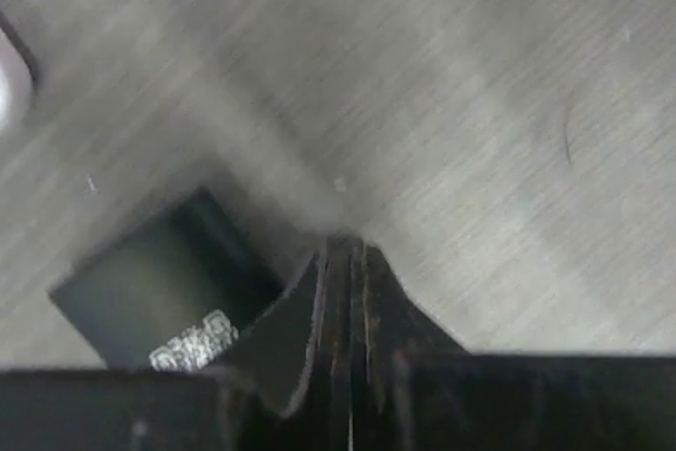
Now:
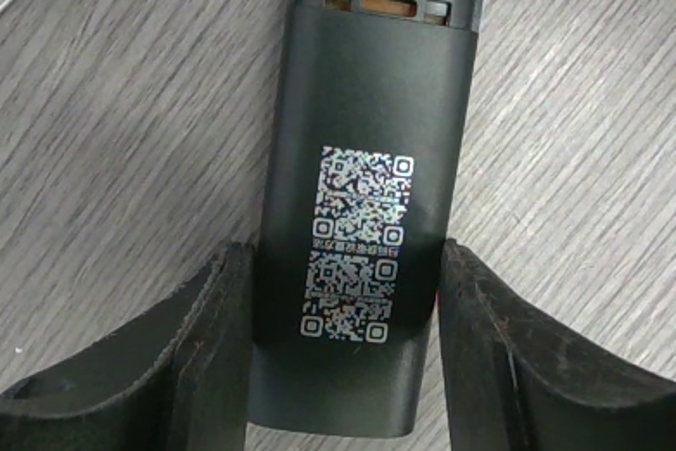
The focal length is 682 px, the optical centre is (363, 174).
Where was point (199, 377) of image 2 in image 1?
on the gripper
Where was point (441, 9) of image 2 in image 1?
hidden
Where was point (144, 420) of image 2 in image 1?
on the gripper
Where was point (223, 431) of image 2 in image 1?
on the gripper
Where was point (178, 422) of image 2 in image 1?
on the gripper
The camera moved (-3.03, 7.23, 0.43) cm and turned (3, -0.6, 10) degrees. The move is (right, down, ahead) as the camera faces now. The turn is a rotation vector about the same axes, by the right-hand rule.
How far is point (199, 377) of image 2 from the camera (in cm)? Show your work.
In image 1: it moves with the camera, so can't triangulate
Depth: about 9.0 cm
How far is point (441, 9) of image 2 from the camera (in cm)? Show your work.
In image 1: hidden, so can't triangulate
Depth: about 13.7 cm
